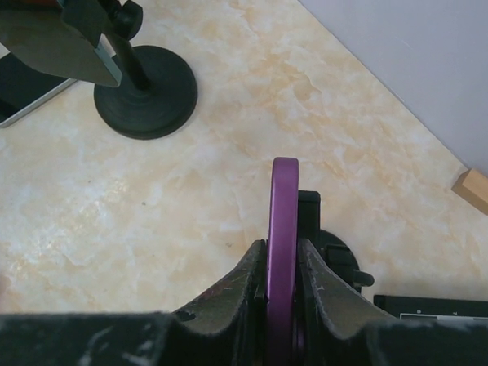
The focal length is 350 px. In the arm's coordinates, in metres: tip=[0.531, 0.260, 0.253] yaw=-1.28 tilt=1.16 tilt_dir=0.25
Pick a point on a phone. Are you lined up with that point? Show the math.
Phone: pixel (8, 89)
Where the gripper would land if lowered straight down: (283, 247)
Offset right in the image ~ -0.289 m
Offset up in the image ~ 0.202 m
Image right, in the arm's axes = (cos(yaw), sin(yaw)) = (cos(-1.28), sin(-1.28)) = (0.287, -0.958)
Image up, in the arm's axes = (-sin(yaw), cos(yaw)) = (0.958, 0.287)
Move = offset right * image right + offset up * image up = -0.289 * (0.287, -0.958) + 0.202 * (0.958, 0.287) = (0.111, 0.335) m
New position = tip + move = (0.531, 0.260) + (0.111, 0.335) = (0.642, 0.595) m
Distance to move = sqrt(0.111**2 + 0.335**2) = 0.353 m
Lined up (within 0.02 m)? 0.353 >= 0.02, so no
